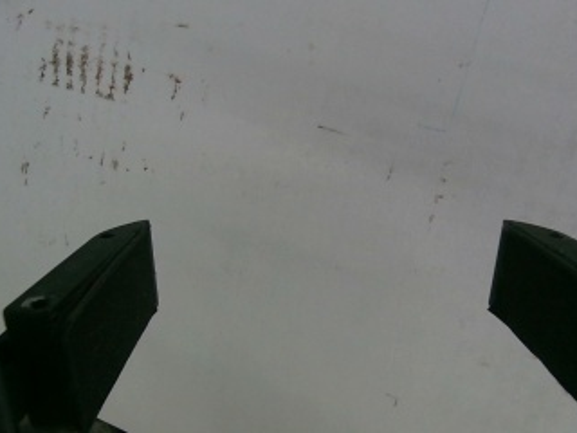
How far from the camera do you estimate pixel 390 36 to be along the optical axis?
199 mm

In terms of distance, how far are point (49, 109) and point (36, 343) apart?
25.1 cm

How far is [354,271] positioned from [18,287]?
24.6 cm

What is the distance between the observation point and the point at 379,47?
0.661 ft

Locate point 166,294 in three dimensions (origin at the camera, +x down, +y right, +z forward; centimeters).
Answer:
(5.1, -7.9, 25.3)

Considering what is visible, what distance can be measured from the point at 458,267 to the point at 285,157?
110 millimetres

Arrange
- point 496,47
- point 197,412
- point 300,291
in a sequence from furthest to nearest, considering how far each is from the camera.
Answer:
point 197,412
point 300,291
point 496,47

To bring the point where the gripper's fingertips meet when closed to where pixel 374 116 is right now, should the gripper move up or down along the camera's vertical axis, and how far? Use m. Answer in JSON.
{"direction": "up", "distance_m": 0.059}

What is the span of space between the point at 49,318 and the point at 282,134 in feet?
0.58

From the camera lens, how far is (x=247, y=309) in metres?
0.24

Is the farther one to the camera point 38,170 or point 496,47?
point 38,170

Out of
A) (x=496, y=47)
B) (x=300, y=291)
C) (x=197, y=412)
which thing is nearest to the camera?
(x=496, y=47)

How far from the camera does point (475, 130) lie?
0.638 feet

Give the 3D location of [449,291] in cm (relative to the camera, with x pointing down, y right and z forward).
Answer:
(4.0, 8.5, 20.7)

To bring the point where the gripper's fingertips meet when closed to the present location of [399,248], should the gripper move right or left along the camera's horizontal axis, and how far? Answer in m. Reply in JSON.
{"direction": "right", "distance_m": 0.051}

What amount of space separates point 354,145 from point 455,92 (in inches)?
2.18

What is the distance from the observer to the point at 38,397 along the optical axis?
62 millimetres

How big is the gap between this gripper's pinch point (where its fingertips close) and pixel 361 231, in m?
0.11

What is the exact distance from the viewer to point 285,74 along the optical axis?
0.22m

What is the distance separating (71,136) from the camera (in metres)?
0.26

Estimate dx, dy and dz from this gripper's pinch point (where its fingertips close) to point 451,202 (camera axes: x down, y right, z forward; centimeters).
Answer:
(-1.3, 7.6, 8.9)

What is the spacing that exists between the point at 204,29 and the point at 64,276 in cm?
19.6

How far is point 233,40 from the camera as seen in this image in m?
0.22

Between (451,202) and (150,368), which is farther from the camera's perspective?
(150,368)

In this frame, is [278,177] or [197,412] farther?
[197,412]

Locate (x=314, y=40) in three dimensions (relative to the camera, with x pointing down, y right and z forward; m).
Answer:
(-0.094, 0.014, 0.210)

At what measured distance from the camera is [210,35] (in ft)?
0.74
